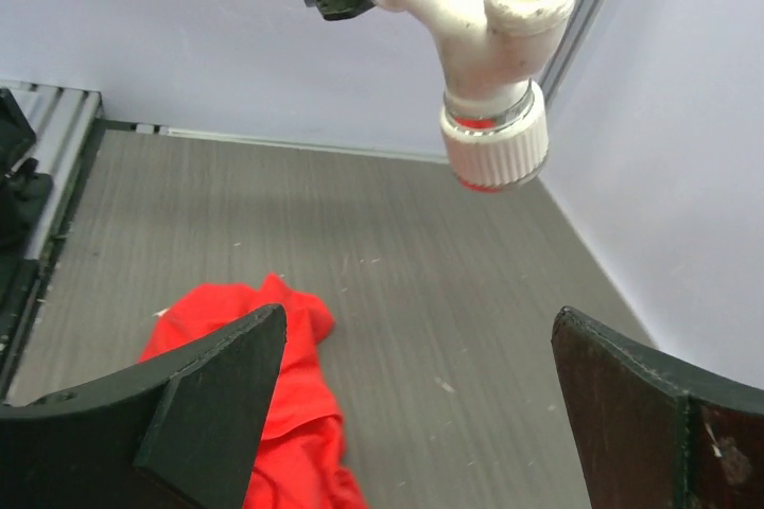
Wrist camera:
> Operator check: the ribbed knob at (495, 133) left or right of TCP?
right
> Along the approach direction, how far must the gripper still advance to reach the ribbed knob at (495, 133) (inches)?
1.6
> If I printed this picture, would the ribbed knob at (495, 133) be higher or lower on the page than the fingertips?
higher
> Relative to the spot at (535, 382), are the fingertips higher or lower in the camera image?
higher
